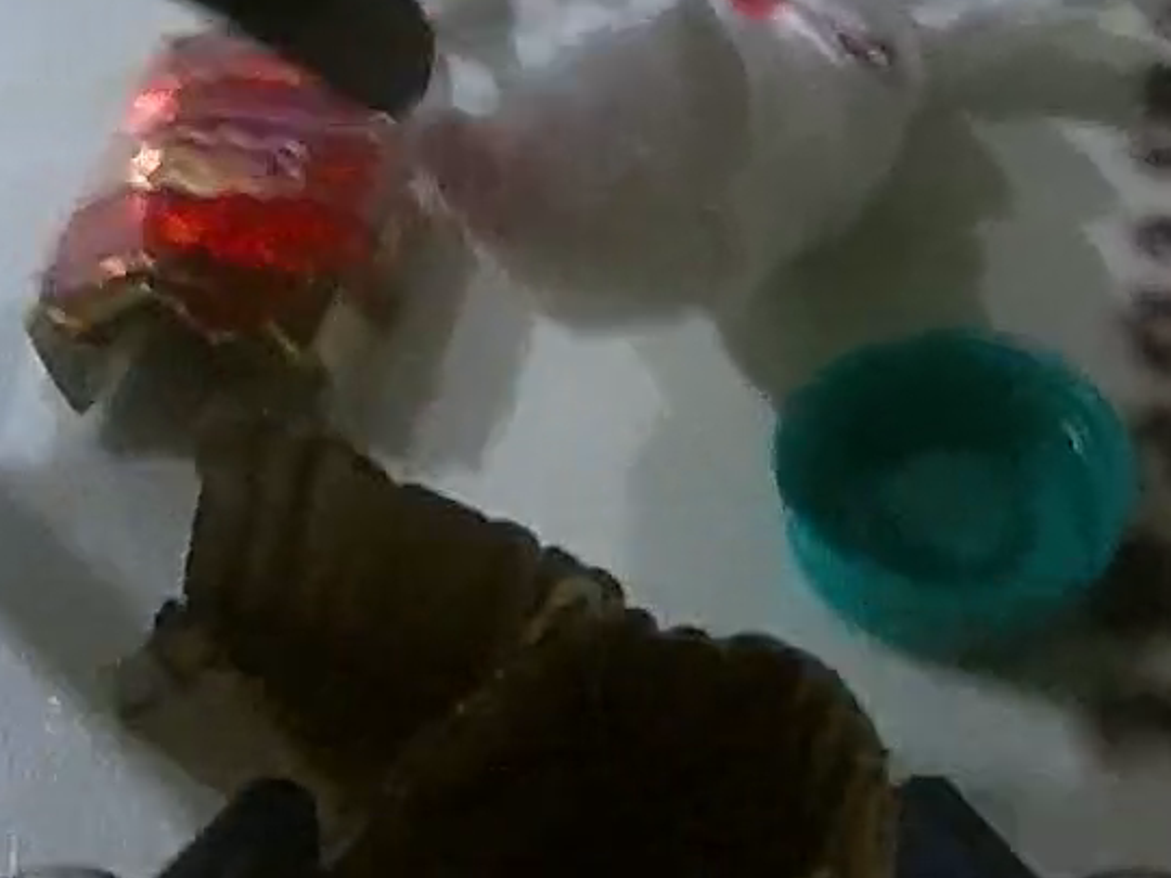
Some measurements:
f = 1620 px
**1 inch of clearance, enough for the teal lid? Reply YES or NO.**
NO.

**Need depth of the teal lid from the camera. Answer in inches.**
The depth is 8.9 inches.

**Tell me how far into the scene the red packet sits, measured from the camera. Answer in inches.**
9.9 inches from the camera.

